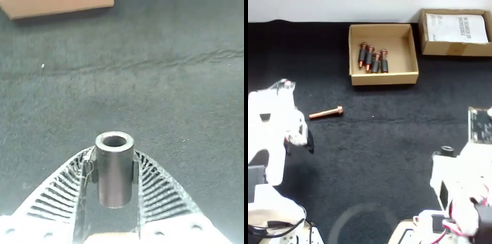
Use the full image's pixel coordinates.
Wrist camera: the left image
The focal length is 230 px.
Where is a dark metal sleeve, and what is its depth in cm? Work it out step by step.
Location: (113, 167)
Edges: (114, 131), (114, 208)
Size in the image = 208 − 131 = 77 px
True size ≈ 4.3 cm
Distance = focal length × true size ÷ size in the image = 230 × 4.3 ÷ 77 = 12.8 cm
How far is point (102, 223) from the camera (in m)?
0.271
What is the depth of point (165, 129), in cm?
29.6
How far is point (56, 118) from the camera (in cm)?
30.6
